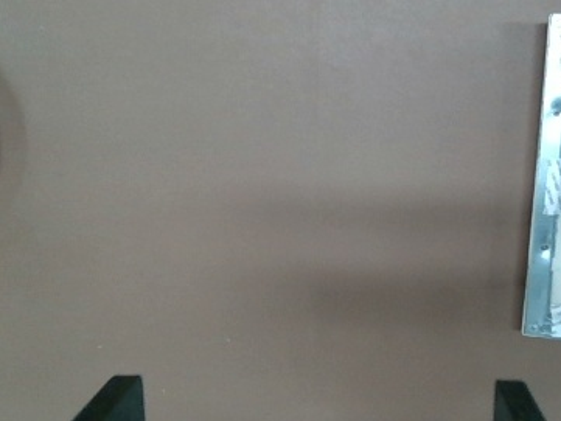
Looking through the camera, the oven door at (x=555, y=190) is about 49.3 cm away.
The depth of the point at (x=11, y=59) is 59.2 cm.
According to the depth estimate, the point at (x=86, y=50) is 57.7 cm from the camera.
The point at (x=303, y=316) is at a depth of 58.9 cm.
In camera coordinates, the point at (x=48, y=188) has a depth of 61.0 cm.
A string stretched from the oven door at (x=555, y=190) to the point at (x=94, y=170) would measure 42.7 cm.
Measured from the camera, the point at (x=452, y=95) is 52.6 cm away.
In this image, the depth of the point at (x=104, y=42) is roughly 57.3 cm.
